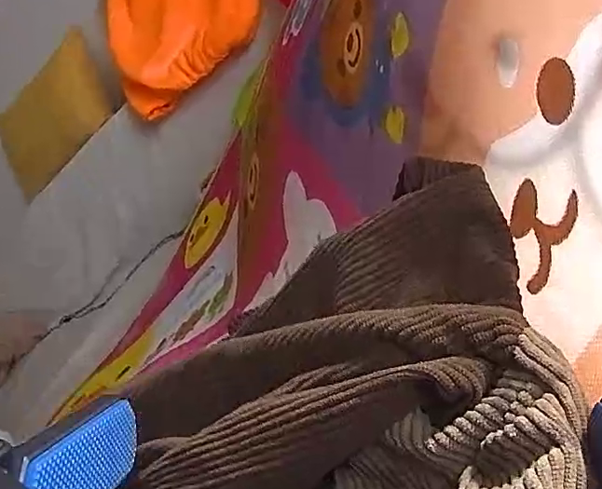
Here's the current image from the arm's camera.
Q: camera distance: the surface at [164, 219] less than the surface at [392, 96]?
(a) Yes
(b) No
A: (b) No
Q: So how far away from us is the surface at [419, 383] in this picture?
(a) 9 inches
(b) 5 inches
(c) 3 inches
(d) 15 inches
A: (b) 5 inches
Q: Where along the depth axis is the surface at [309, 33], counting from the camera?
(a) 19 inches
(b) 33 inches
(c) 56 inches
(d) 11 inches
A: (a) 19 inches
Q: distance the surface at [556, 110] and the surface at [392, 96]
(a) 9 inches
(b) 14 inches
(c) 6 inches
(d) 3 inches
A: (c) 6 inches
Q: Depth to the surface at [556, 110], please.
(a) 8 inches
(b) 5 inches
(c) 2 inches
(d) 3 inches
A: (a) 8 inches
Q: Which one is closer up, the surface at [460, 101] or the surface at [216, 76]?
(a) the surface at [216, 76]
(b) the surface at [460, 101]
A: (b) the surface at [460, 101]
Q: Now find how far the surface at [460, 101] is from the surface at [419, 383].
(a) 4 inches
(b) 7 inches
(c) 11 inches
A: (b) 7 inches
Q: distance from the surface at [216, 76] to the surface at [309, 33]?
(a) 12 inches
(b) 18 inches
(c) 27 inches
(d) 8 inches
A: (c) 27 inches
